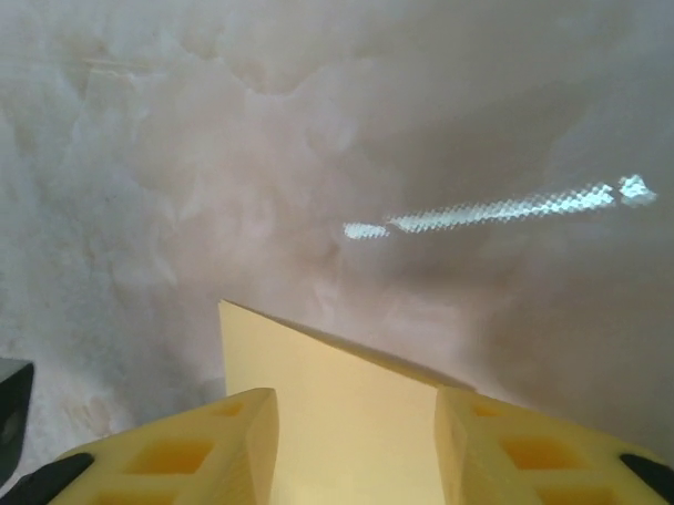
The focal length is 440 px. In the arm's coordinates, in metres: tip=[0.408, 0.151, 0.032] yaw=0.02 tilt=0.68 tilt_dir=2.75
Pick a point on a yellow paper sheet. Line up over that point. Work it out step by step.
Yellow paper sheet: at (356, 444)
Spot straight below the gripper: (409, 368)
Offset right in the image ≈ -0.018 m
Offset up in the image ≈ -0.030 m
Image right, in the arm's axes = (cos(yaw), sin(yaw)) = (cos(0.02), sin(0.02)) = (1.000, 0.020)
Image up, in the arm's axes = (-sin(yaw), cos(yaw)) = (-0.020, 1.000)
Move = offset right × image right + offset up × image up = -0.018 × (1.000, 0.020) + (-0.030) × (-0.020, 1.000) = (-0.017, -0.030) m
Target = tip + move = (0.408, 0.151) + (-0.017, -0.030) = (0.391, 0.121) m
Distance to move = √((-0.017)² + (-0.030)²) = 0.034 m
Lined up before the move (within 0.02 m)? 0.034 ≥ 0.02, so no
